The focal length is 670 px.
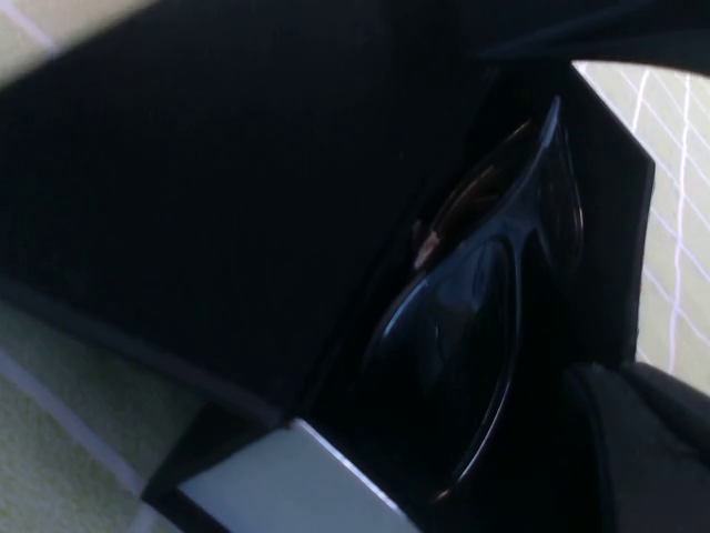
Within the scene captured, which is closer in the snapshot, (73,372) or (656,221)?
(73,372)

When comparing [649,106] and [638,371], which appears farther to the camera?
[649,106]

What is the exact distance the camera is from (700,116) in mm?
393

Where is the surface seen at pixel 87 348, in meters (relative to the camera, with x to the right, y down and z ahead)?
(-0.040, 0.011, 0.101)

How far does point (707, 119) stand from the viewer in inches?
15.63

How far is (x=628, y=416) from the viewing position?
9.0cm

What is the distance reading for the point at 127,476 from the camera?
0.097m

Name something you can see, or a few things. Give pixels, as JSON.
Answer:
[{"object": "glasses", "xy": [466, 333]}]

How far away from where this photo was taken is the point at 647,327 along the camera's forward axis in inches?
9.05

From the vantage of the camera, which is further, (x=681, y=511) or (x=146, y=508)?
(x=146, y=508)

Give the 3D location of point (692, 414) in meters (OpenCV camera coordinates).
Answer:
(0.046, 0.019, 0.091)

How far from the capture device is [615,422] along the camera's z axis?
0.289 ft

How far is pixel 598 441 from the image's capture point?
0.272 feet

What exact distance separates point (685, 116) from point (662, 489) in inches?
13.95

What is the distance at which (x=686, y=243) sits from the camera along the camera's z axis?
0.939ft

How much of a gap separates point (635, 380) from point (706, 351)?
171mm

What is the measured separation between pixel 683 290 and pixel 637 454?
0.207 m
